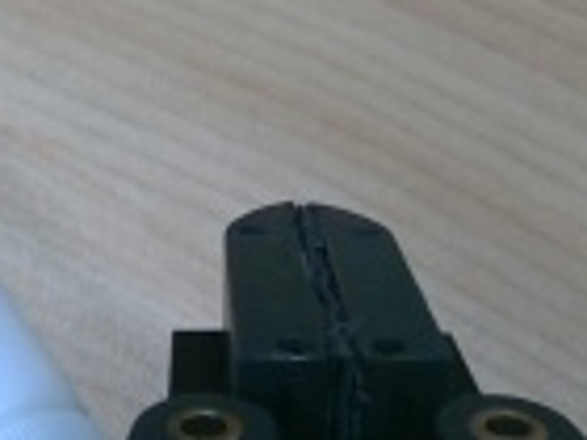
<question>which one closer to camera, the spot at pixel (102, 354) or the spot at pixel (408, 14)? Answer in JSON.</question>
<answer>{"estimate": "spot at pixel (102, 354)"}</answer>
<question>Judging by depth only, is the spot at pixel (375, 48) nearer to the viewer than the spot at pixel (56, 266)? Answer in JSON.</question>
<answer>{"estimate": false}</answer>
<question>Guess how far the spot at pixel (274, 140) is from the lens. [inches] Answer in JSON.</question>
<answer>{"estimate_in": 6.3}</answer>
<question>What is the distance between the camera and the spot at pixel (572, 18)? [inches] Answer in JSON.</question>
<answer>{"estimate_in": 6.9}</answer>
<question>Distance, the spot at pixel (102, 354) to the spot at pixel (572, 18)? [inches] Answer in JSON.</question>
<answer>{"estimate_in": 4.2}</answer>
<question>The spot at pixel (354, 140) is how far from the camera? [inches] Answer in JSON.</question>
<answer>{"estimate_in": 6.3}</answer>
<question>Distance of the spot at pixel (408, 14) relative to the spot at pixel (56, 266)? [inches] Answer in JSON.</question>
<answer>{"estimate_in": 3.2}</answer>
